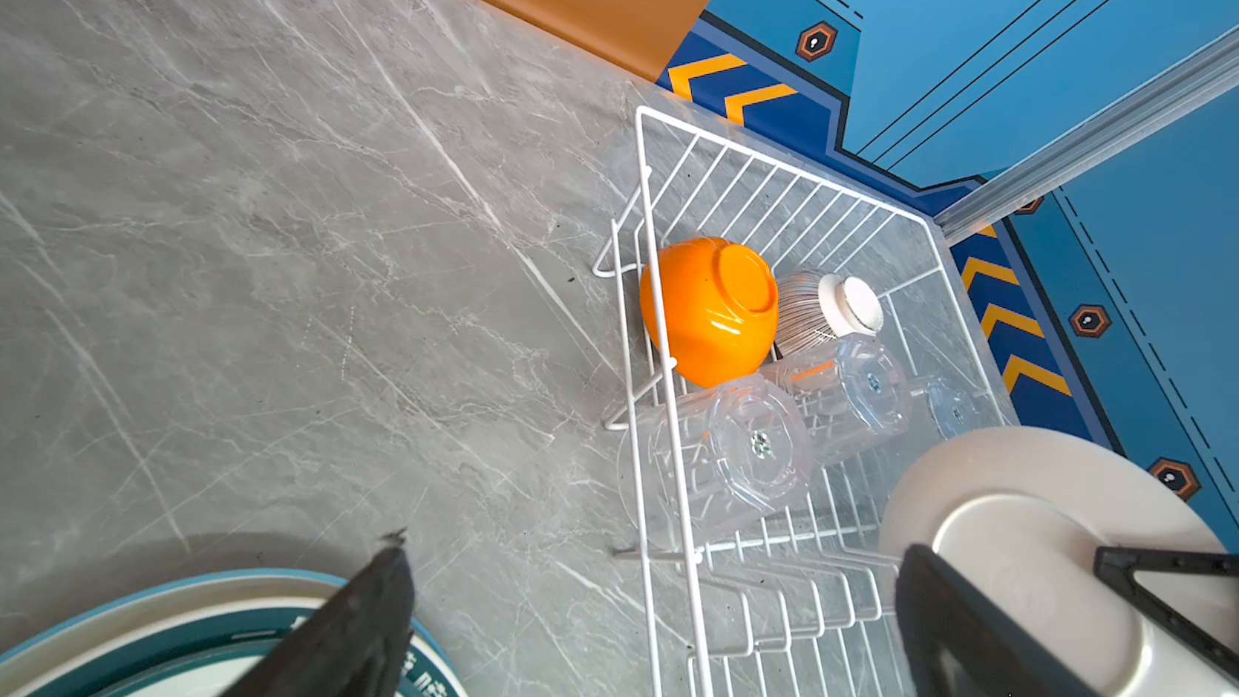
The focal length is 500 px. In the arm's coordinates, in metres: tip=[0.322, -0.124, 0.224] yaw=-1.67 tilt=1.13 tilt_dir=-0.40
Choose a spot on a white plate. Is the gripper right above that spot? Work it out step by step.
White plate: at (1015, 498)
Where the gripper would land: (419, 619)
Gap right in the picture ≈ 0.288 m
Gap up in the picture ≈ 0.056 m
Picture right, in the arm's axes = (cos(yaw), sin(yaw)) = (cos(-1.67), sin(-1.67)) = (-0.099, -0.995)
Picture up, in the arm's axes = (-sin(yaw), cos(yaw)) = (0.995, -0.099)
Move = gap right · picture right + gap up · picture up = 0.288 · (-0.099, -0.995) + 0.056 · (0.995, -0.099) = (0.027, -0.292) m
Target = tip + move = (0.322, -0.124) + (0.027, -0.292) = (0.349, -0.416) m
Distance to move = √(0.027² + (-0.292)²) = 0.293 m
Lined up (within 0.02 m)? 0.293 ≥ 0.02, so no
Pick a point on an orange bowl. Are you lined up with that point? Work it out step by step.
Orange bowl: at (718, 282)
Where the gripper would land: (419, 619)
Gap right in the picture ≈ 0.131 m
Gap up in the picture ≈ 0.184 m
Picture right, in the arm's axes = (cos(yaw), sin(yaw)) = (cos(-1.67), sin(-1.67)) = (-0.099, -0.995)
Picture up, in the arm's axes = (-sin(yaw), cos(yaw)) = (0.995, -0.099)
Move = gap right · picture right + gap up · picture up = 0.131 · (-0.099, -0.995) + 0.184 · (0.995, -0.099) = (0.170, -0.149) m
Target = tip + move = (0.322, -0.124) + (0.170, -0.149) = (0.492, -0.273) m
Distance to move = √(0.170² + (-0.149)²) = 0.226 m
Lined up (within 0.02 m)? 0.226 ≥ 0.02, so no
